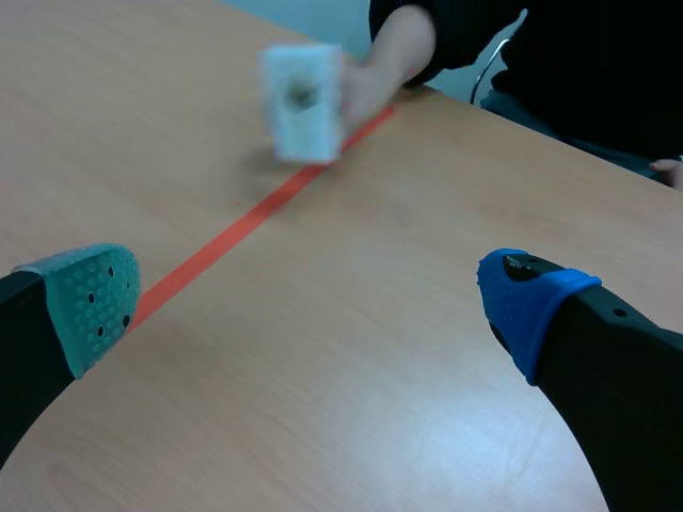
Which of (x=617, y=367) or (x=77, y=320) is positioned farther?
(x=77, y=320)

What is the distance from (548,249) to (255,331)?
30.4cm

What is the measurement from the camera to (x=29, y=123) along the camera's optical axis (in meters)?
0.474

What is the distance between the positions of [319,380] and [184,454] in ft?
0.342

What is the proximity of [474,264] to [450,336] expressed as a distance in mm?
89

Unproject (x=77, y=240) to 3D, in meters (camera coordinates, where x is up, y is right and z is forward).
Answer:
(0.012, -0.246, 0.375)

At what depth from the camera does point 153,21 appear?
66.4 centimetres

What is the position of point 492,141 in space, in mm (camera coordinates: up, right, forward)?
(147, 188, 543)

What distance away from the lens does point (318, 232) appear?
16.27 inches

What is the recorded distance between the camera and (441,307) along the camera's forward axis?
0.371m

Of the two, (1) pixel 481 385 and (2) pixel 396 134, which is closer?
(1) pixel 481 385

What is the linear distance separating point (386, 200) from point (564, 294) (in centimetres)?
37.7

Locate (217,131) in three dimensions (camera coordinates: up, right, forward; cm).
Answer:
(14.7, -15.7, 49.9)

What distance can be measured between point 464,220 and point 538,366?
0.367m

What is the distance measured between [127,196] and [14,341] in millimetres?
381

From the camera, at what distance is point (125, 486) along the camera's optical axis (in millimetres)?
259

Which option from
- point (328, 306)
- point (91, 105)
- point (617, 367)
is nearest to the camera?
point (617, 367)

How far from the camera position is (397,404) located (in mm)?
311

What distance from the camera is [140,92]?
1.755 feet

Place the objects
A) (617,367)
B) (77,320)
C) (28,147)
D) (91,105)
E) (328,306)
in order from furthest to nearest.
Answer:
(91,105) → (28,147) → (328,306) → (77,320) → (617,367)

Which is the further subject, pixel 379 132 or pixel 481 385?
pixel 379 132

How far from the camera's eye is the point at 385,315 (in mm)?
360

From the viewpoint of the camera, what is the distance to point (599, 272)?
41.6 centimetres
